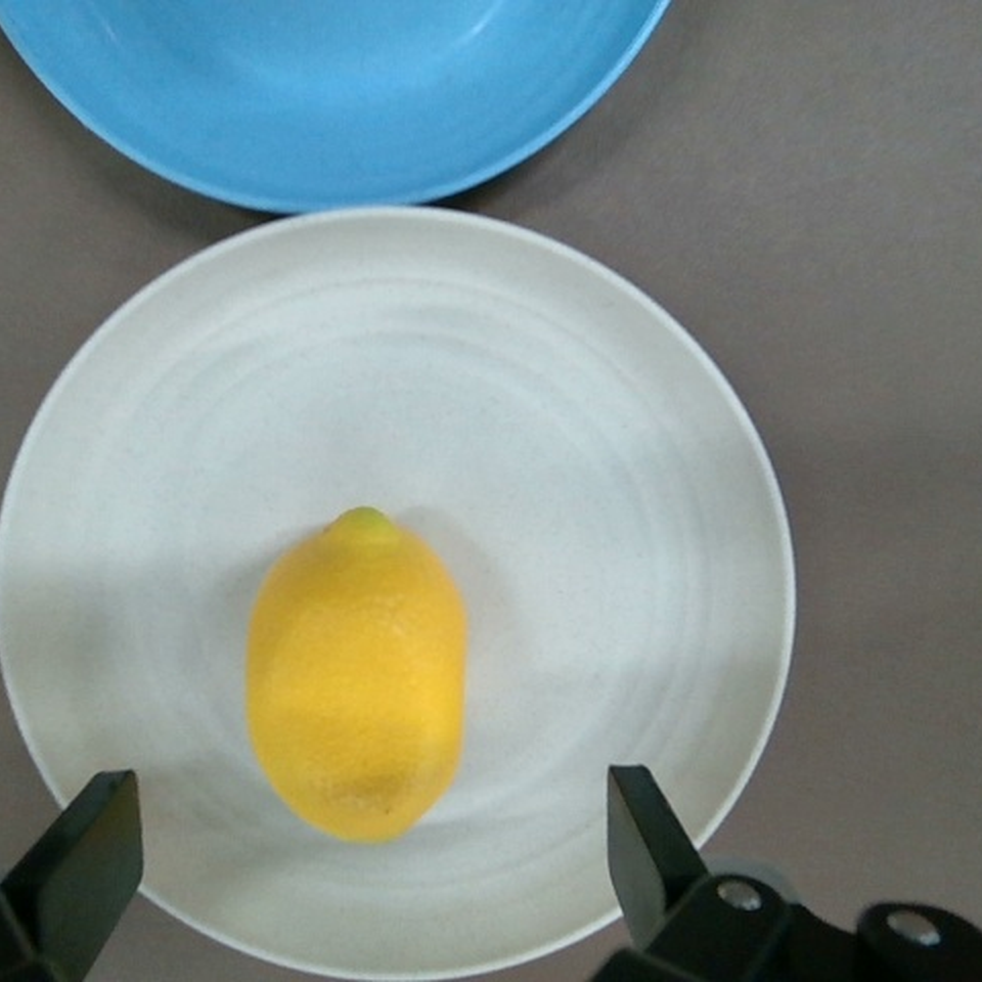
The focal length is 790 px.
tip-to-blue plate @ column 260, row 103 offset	3.5 centimeters left, then 16.2 centimeters up, then 7.7 centimeters forward
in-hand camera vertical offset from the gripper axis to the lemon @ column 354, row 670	1.5 centimeters up
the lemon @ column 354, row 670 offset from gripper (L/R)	0.6 centimeters left
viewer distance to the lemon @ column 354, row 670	18.8 centimeters
